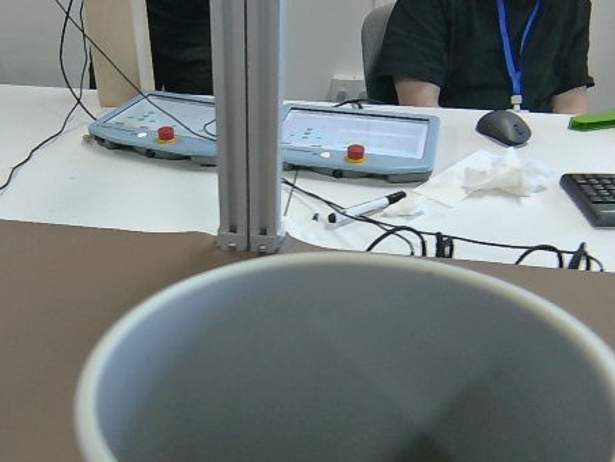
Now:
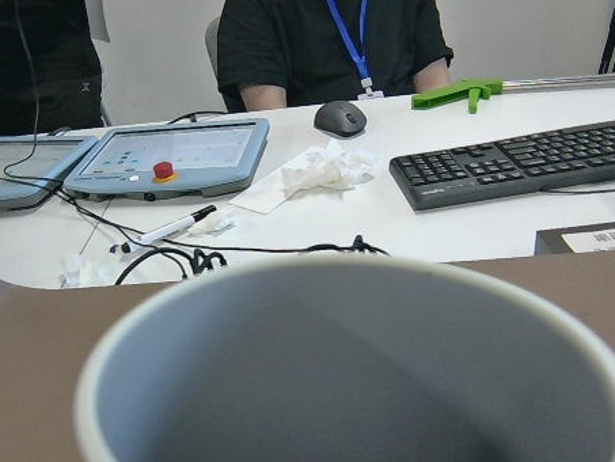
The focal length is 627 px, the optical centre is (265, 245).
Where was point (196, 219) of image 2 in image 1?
[390, 202]
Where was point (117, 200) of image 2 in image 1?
[304, 172]
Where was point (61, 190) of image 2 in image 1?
hidden
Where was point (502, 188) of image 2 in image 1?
out of view
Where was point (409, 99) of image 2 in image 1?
[567, 119]
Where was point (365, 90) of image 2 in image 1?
[514, 105]
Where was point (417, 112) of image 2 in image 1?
[574, 132]
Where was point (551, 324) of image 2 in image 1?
out of view
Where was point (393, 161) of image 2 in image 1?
[565, 176]
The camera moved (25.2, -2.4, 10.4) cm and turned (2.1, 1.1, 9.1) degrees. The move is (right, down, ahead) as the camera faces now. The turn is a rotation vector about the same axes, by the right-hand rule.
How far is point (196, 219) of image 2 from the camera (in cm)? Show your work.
Same point in image 1: (390, 202)
Lens distortion: small
Without the rotation = (390, 202) rotated by (-2.1, -1.1, -9.1) degrees = (371, 207)
Disparity in x = 371 - 196 = 175 px
Pixels from centre = 371 - 265 = 106 px
Depth = (focal length * move right - pixels from centre * move ahead) / disparity = (627 * 25.2 - 106 * 10.4) / 175 = (15800.4 - 1102.4) / 175 = 14698 / 175 = 84.0 cm
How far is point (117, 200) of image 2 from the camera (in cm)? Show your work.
Same point in image 1: (304, 172)
Lens distortion: small
Without the rotation = (304, 172) rotated by (-2.1, -1.1, -9.1) degrees = (282, 191)
Disparity in x = 282 - 117 = 165 px
Pixels from centre = 282 - 265 = 17 px
Depth = (focal length * move right - pixels from centre * move ahead) / disparity = (627 * 25.2 - 17 * 10.4) / 165 = (15800.4 - 176.8) / 165 = 15623.6 / 165 = 94.7 cm
